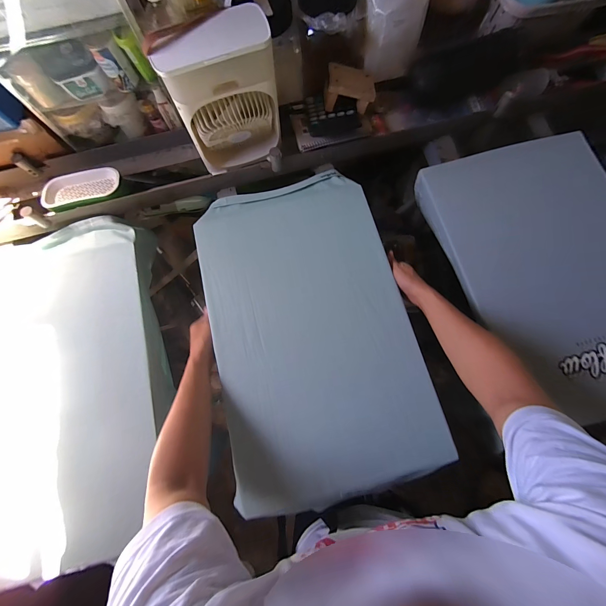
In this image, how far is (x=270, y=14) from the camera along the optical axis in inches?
21.14

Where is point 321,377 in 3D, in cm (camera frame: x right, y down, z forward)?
(3.8, 15.3, 56.8)

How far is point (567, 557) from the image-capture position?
0.677ft

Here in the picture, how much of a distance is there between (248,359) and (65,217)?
0.568 meters

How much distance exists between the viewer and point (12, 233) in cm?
69.9

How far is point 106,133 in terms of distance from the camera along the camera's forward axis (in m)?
0.662

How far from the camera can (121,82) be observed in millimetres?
555

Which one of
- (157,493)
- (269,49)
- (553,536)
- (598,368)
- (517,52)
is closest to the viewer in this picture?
(553,536)

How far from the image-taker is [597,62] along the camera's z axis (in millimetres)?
748

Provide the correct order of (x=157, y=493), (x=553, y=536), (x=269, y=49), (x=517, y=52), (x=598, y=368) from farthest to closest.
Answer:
(x=517, y=52), (x=598, y=368), (x=269, y=49), (x=157, y=493), (x=553, y=536)

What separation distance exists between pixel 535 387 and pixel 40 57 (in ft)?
3.262

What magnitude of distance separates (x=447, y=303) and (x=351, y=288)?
18.7 cm

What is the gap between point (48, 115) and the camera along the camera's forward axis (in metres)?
0.590

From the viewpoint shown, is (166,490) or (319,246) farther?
(319,246)

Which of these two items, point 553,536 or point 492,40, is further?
point 492,40

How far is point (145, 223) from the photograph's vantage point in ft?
3.984

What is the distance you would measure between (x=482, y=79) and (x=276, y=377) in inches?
36.19

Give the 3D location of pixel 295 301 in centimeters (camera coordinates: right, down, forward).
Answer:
(-1.5, -0.4, 58.9)

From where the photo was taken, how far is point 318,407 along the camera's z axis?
1.821 ft

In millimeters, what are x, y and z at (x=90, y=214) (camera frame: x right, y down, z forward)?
(-501, -210, 652)

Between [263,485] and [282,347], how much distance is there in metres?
0.256

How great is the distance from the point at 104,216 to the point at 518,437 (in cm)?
88.3

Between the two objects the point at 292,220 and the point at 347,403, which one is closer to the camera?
the point at 347,403
